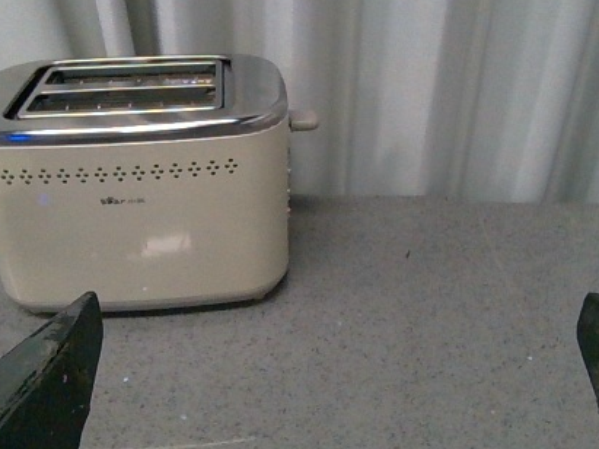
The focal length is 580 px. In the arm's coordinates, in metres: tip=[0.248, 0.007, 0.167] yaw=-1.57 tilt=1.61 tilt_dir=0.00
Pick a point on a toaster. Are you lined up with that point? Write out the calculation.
Toaster: pixel (127, 185)
Where the gripper would land, going straight down: below the picture
Error right in the picture ~ -0.125 m
Error up in the picture ~ 0.296 m
Picture right, in the arm's axes = (cos(yaw), sin(yaw)) = (cos(-1.57), sin(-1.57)) = (0.001, -1.000)
Picture up, in the arm's axes = (-sin(yaw), cos(yaw)) = (1.000, 0.001)
Move = error right * picture right + error up * picture up = -0.125 * (0.001, -1.000) + 0.296 * (1.000, 0.001) = (0.296, 0.125) m
New position = tip + move = (0.248, 0.007) + (0.296, 0.125) = (0.544, 0.132) m
Length of the move = sqrt(0.296**2 + 0.125**2) = 0.321 m
Lined up (within 0.02 m)? 0.321 >= 0.02, so no
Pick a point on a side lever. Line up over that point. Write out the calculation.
Side lever: pixel (303, 118)
Where the gripper would land, going straight down: below the picture
Error right in the picture ~ 0.008 m
Error up in the picture ~ 0.408 m
Picture right, in the arm's axes = (cos(yaw), sin(yaw)) = (cos(-1.57), sin(-1.57)) = (0.001, -1.000)
Picture up, in the arm's axes = (-sin(yaw), cos(yaw)) = (1.000, 0.001)
Move = error right * picture right + error up * picture up = 0.008 * (0.001, -1.000) + 0.408 * (1.000, 0.001) = (0.408, -0.008) m
New position = tip + move = (0.248, 0.007) + (0.408, -0.008) = (0.656, -0.001) m
Length of the move = sqrt(0.408**2 + (-0.008)**2) = 0.408 m
Lined up before the move (within 0.02 m)? 0.408 >= 0.02, so no
